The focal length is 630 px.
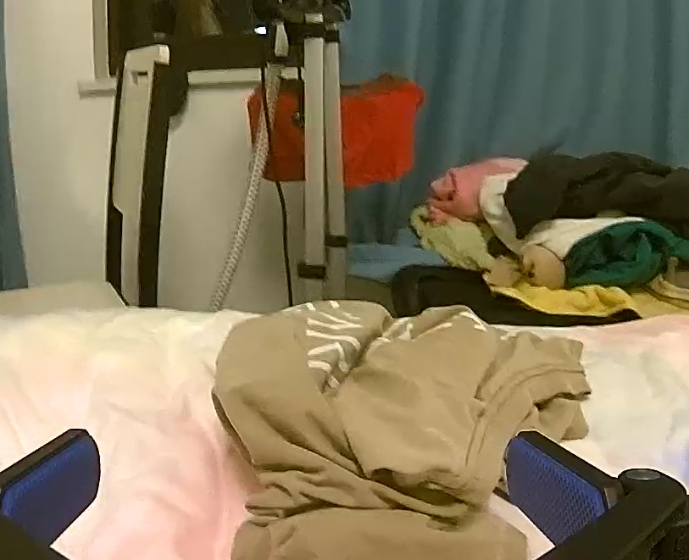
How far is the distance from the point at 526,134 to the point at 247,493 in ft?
4.76

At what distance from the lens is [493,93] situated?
1.64m

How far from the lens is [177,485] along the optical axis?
1.339ft

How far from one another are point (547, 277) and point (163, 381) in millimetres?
913

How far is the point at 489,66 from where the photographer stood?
1.62 m

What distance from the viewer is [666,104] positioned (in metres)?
1.50

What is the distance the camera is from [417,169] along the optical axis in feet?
5.57

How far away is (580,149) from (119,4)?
4.638 feet

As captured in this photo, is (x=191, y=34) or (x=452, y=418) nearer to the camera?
(x=452, y=418)

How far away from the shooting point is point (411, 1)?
1562mm

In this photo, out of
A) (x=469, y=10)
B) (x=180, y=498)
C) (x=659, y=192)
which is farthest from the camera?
(x=469, y=10)

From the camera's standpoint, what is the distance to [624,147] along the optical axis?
156.9 cm

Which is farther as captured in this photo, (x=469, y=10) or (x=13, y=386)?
(x=469, y=10)

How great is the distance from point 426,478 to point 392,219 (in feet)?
4.43

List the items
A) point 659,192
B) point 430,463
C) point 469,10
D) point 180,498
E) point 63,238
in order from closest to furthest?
point 430,463 < point 180,498 < point 659,192 < point 469,10 < point 63,238

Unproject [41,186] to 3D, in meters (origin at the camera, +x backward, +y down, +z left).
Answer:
(-1.838, -0.302, 0.968)

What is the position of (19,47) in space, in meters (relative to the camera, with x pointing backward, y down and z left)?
(-1.699, -0.743, 1.017)

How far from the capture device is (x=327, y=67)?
115.4 centimetres

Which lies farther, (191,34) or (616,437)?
(191,34)

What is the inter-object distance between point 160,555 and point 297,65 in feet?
3.44

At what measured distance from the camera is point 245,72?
1717 millimetres

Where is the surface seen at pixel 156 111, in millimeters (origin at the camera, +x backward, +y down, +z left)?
(-1288, -367, 404)

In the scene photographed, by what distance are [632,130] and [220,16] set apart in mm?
1231
